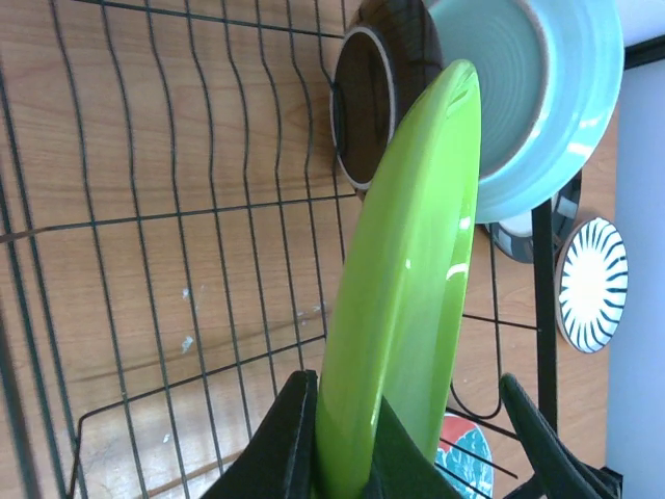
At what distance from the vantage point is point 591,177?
61.5 centimetres

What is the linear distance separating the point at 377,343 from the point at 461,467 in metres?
0.487

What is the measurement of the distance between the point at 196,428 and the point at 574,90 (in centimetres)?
35.3

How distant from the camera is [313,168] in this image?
1.173ft

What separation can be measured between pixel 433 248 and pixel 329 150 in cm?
23.1

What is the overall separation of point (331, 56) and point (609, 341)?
60.9 cm

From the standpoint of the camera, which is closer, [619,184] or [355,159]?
[355,159]

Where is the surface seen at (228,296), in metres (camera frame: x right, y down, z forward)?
(-0.080, 0.037, 0.323)

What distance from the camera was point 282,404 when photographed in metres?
0.074

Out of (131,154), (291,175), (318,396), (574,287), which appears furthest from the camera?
(574,287)

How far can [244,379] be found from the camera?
0.335 meters

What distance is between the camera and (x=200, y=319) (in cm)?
31.3

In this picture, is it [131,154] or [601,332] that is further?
[601,332]

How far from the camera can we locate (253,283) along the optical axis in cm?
33.4

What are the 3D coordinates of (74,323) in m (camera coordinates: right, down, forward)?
(-0.170, 0.049, 0.268)

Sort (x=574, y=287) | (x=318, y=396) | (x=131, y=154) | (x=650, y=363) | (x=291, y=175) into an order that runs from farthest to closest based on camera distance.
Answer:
(x=650, y=363)
(x=574, y=287)
(x=291, y=175)
(x=131, y=154)
(x=318, y=396)

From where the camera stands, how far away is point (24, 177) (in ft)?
0.820

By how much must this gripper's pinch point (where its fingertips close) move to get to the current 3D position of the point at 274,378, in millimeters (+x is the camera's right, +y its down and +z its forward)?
(-48, 75, 254)

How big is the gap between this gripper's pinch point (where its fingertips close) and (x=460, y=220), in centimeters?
9.7

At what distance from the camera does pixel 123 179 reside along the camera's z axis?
279 mm

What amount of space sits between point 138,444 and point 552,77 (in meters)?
0.373

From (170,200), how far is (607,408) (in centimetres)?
80.3

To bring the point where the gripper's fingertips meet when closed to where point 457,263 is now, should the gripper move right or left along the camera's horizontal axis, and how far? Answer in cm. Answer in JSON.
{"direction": "right", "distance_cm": 5.3}

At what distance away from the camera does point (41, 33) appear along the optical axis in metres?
0.251

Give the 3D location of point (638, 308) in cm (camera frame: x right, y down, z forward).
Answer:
(51.5, 9.6, 67.0)

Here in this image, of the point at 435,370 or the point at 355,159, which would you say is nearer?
the point at 435,370

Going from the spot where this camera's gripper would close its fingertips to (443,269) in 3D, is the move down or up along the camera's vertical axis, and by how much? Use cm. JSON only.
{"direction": "up", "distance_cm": 2.7}
